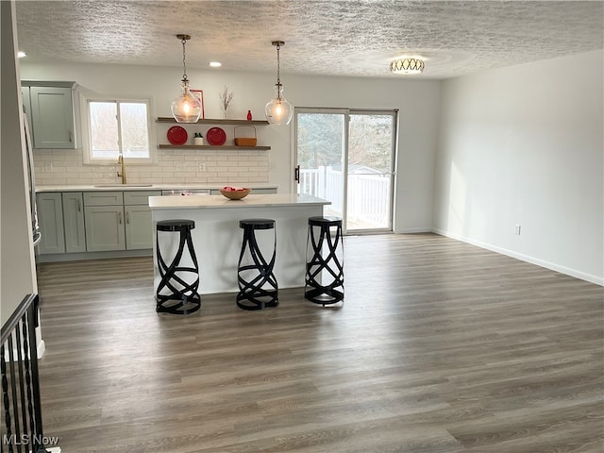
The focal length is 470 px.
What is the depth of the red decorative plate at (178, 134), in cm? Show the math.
Endpoints: (166, 135), (187, 135)
Real span ≈ 29.6 cm
Span in pixels = 187 - 166 = 21 px
Distance = focal length · real span / span in pixels = 470 · 29.6 / 21 = 662.5 cm
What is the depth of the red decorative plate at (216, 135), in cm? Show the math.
Endpoints: (205, 136), (226, 136)
Real span ≈ 29.4 cm
Span in pixels = 226 - 205 = 21 px
Distance = focal length · real span / span in pixels = 470 · 29.4 / 21 = 658.0 cm
